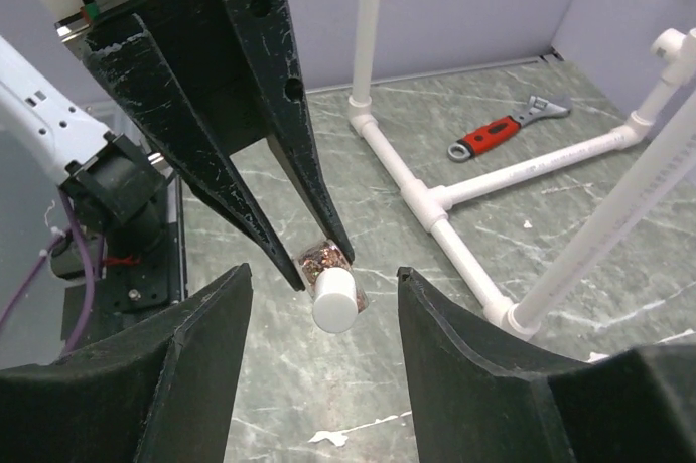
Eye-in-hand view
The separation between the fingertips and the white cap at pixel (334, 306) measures 0.015 meters.
